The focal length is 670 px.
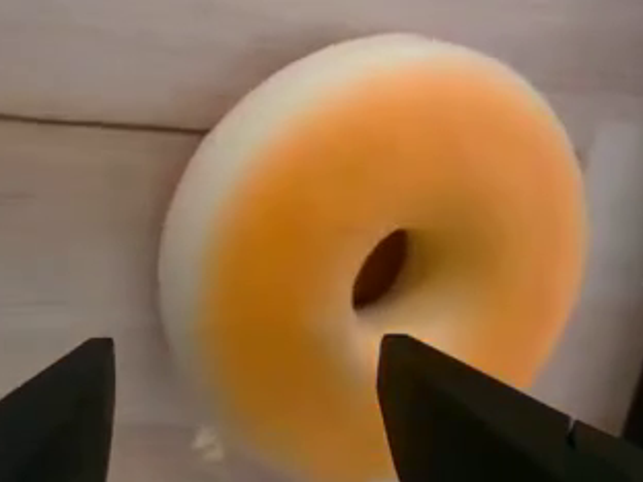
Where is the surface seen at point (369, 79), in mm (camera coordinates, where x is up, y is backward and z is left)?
(26, -111, -7)

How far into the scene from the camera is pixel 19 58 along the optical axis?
0.11 meters

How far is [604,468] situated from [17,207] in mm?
96

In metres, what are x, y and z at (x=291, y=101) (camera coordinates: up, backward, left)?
(0.022, -0.109, 0.005)

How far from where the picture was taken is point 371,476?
13.5cm

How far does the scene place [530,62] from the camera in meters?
0.15

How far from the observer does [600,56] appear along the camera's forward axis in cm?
16.3

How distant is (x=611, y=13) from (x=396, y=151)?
0.08 metres

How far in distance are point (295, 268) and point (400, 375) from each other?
0.03m

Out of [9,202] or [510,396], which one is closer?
[510,396]

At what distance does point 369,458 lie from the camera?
0.13m

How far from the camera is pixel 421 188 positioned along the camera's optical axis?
0.12 m

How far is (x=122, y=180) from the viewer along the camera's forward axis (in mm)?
120

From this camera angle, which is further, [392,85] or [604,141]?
[604,141]

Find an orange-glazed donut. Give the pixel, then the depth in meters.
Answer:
(388, 264), 0.131 meters

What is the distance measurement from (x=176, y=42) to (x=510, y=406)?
0.08 metres

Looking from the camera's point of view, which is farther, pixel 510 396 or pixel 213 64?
pixel 213 64

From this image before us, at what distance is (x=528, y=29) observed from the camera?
0.497 feet
